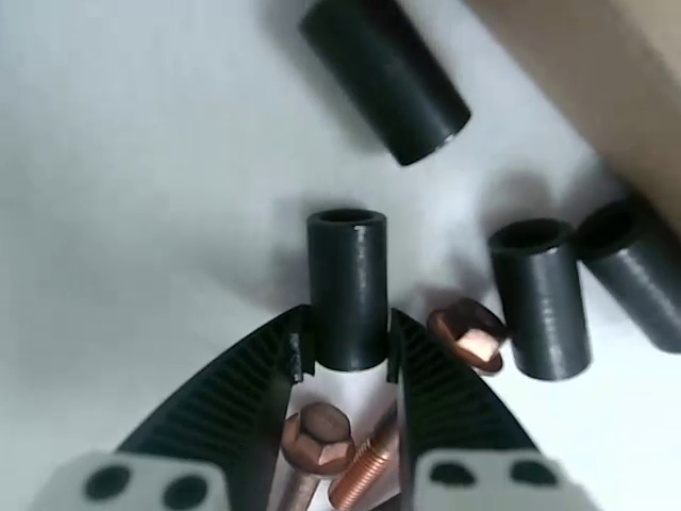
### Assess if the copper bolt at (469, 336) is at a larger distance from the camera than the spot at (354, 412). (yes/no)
no

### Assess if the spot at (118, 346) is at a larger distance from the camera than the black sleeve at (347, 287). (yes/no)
yes

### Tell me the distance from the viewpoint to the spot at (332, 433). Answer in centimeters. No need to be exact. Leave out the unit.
13

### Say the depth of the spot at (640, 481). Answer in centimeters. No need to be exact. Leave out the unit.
15

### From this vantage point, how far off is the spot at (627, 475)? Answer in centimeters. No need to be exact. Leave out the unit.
15

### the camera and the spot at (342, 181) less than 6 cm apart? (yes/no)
no

